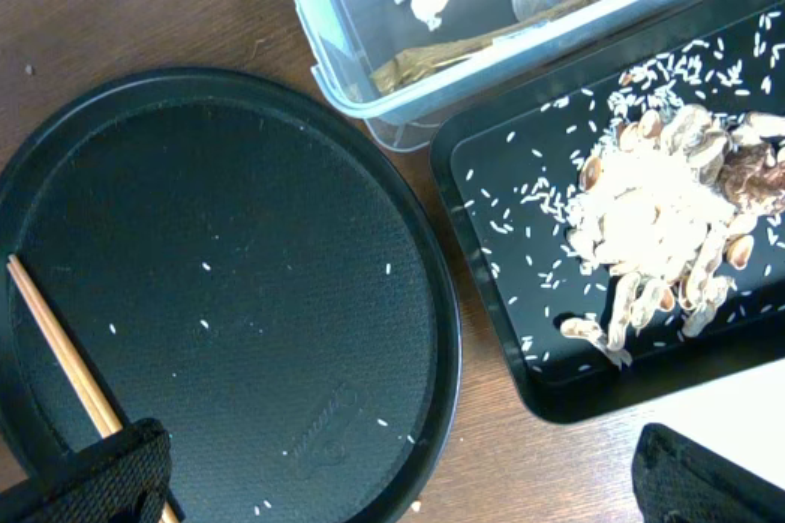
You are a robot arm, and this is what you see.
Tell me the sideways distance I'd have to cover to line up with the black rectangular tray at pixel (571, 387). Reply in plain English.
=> Around 108 millimeters to the right.
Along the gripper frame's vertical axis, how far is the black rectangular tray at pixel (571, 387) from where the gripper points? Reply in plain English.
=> It's 125 millimeters down in the gripper's frame.
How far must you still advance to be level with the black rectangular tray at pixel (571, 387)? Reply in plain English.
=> Roughly 177 millimeters ahead of the tips.
